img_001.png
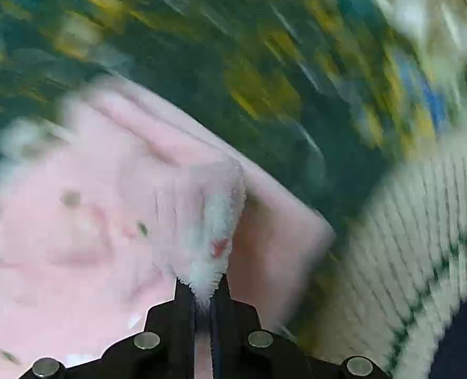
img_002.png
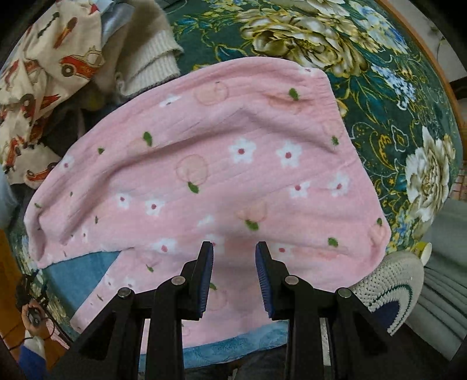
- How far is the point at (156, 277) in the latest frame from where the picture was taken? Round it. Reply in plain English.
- The distance between the lens and the point at (156, 277) in the latest frame is 9 inches.
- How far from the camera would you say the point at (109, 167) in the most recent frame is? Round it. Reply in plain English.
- In camera coordinates, the point at (109, 167) in the most recent frame has a depth of 8 inches.
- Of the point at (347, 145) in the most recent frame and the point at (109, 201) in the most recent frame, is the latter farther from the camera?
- Yes
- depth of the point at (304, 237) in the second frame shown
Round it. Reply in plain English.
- Seen from the camera, the point at (304, 237) in the second frame shown lies at a depth of 8 inches.
